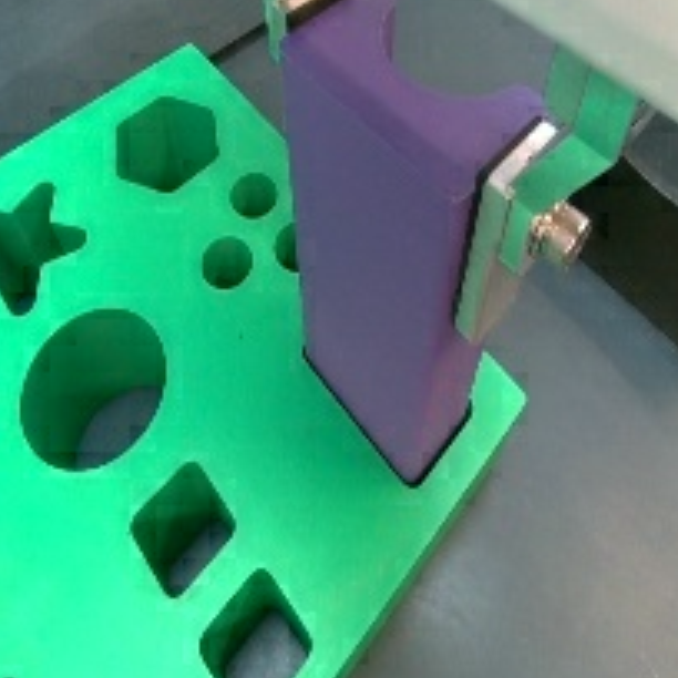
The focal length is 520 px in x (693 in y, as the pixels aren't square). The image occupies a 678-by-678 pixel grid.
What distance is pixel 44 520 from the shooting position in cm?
17.8

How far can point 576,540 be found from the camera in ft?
0.758

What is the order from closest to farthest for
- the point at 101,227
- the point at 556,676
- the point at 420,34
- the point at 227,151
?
the point at 556,676
the point at 101,227
the point at 227,151
the point at 420,34

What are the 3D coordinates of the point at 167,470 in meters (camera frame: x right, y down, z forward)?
(-0.060, 0.035, 0.187)

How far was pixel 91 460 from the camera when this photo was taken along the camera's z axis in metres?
0.238

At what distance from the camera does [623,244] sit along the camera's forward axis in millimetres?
274

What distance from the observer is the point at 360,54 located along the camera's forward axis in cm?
12.4

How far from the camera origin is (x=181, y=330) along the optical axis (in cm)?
21.0

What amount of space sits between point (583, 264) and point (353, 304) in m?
0.201

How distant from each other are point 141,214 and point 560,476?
21.4 centimetres

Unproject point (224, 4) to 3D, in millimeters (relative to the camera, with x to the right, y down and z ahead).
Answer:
(-78, -171, 353)

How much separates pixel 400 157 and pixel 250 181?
15.4 centimetres

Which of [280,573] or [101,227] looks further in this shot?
[101,227]

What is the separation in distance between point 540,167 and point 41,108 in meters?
0.304

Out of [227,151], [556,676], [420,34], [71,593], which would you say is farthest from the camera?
[420,34]

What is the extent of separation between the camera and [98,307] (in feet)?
0.704

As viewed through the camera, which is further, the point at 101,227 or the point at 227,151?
the point at 227,151

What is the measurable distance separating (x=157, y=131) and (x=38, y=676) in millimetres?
199

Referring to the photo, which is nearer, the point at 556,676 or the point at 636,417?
the point at 556,676

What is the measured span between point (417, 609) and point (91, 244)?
0.182 metres

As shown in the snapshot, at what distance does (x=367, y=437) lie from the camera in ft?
0.626

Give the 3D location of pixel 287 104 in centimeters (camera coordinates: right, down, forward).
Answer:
(-1.3, -4.6, 13.5)

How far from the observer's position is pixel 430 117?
113mm
